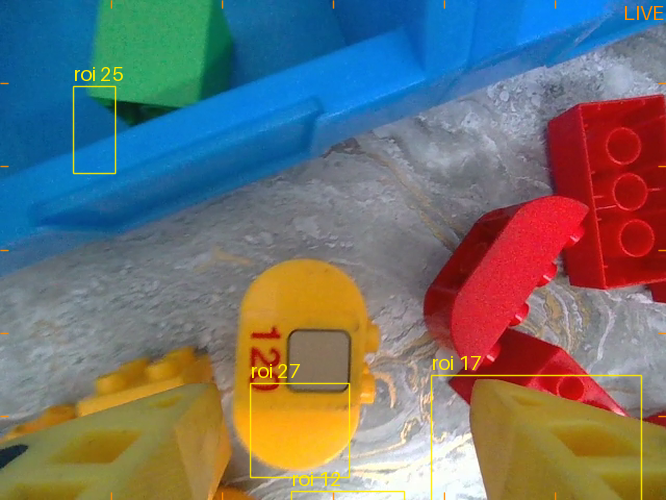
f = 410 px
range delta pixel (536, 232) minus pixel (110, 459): 5.4 centimeters
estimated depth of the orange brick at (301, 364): 12.1 centimeters
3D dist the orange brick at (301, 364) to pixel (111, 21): 11.4 centimeters
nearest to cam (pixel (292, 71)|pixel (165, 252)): pixel (292, 71)
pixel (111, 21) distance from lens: 11.7 centimeters
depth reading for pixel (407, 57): 9.9 centimeters
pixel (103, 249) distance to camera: 15.0 centimeters
